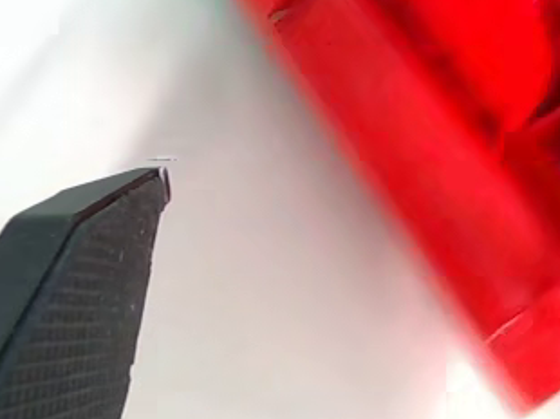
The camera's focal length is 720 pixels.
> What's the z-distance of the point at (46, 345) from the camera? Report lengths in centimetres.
7.0 centimetres
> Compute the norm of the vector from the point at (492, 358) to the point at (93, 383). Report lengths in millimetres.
90 millimetres
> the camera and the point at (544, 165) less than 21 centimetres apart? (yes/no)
Yes
